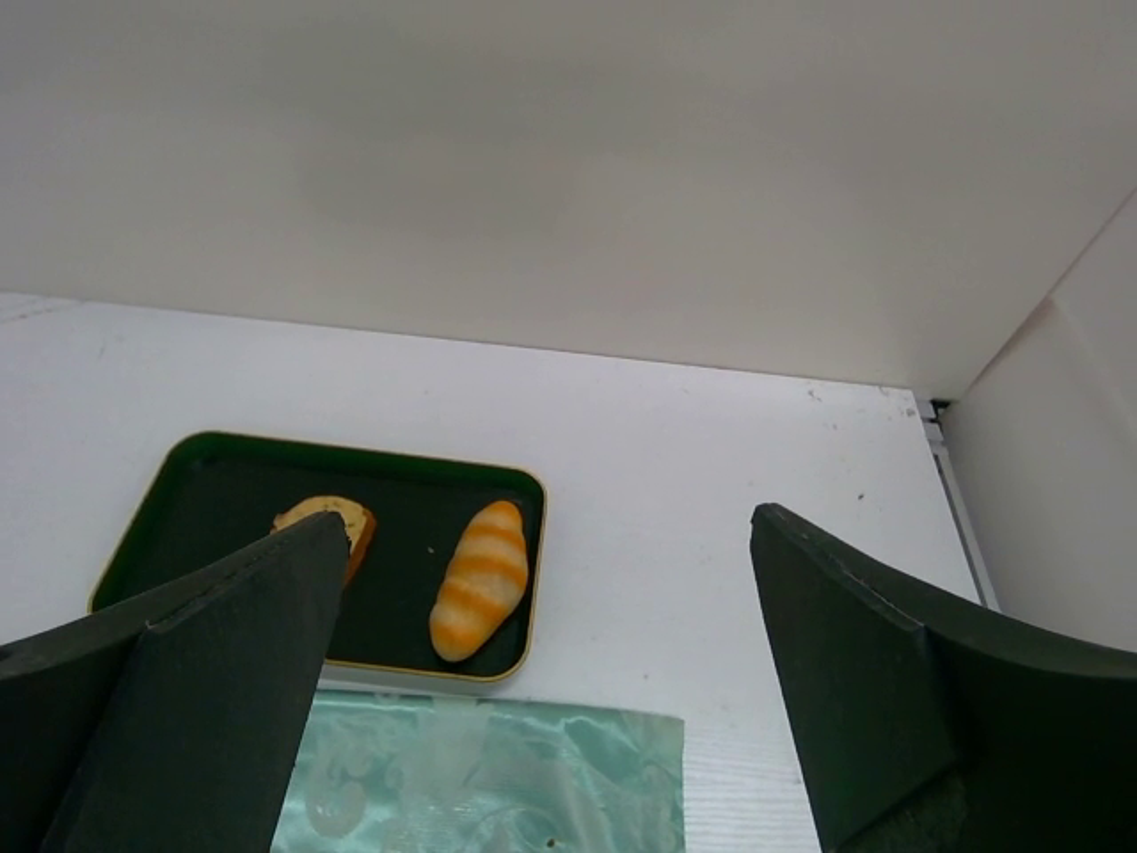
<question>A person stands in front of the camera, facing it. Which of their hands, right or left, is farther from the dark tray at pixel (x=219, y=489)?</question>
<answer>left</answer>
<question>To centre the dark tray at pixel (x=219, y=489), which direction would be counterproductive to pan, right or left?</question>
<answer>right</answer>
